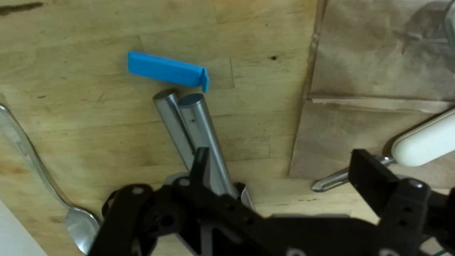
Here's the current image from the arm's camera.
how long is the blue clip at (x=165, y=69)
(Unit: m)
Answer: Approximately 0.060m
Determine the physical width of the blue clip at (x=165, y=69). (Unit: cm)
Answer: Approximately 1.6cm
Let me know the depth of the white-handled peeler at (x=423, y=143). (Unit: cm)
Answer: Approximately 19.3cm
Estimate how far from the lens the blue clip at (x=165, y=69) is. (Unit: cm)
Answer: Approximately 18.4cm
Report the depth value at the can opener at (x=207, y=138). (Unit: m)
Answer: Approximately 0.183m
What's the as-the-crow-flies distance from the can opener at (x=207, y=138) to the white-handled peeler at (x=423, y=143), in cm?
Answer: Approximately 15.9cm
